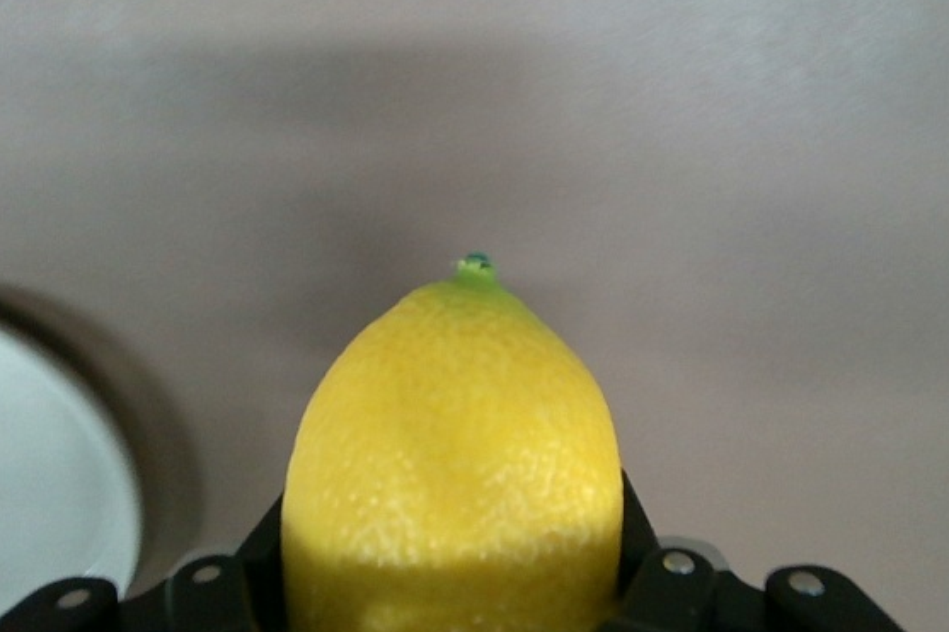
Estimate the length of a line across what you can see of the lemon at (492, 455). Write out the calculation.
Actual size: about 6.2 cm
Endpoints: (292, 455), (617, 455)
Apparent size = 617 - 292 = 325 px
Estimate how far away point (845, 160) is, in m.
0.258
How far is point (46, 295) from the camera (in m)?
0.294
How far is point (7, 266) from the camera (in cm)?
29.1
